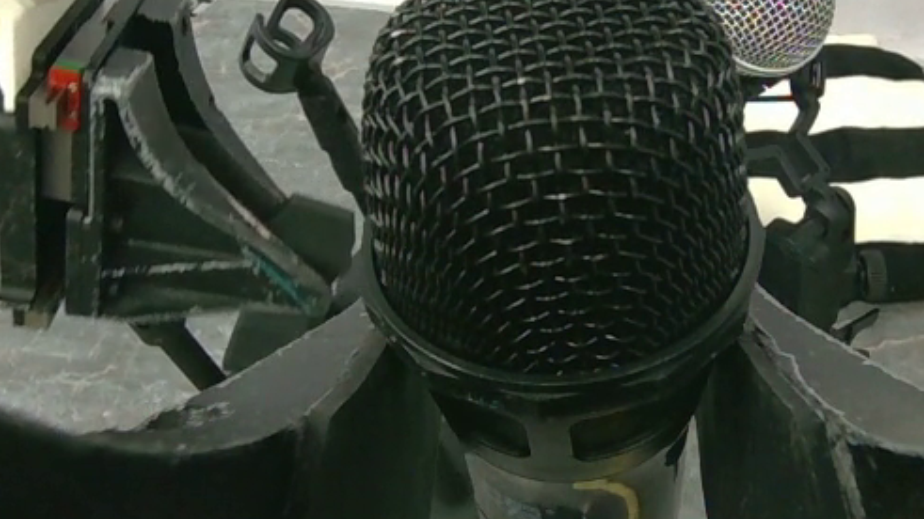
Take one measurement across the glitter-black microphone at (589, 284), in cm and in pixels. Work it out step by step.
Physical size ≈ 5.0 cm
Edges: (362, 284), (753, 284)
Size in the image = 753 − 362 = 391 px
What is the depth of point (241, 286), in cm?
29.5
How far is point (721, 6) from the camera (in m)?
0.284
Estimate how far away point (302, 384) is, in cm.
8.4
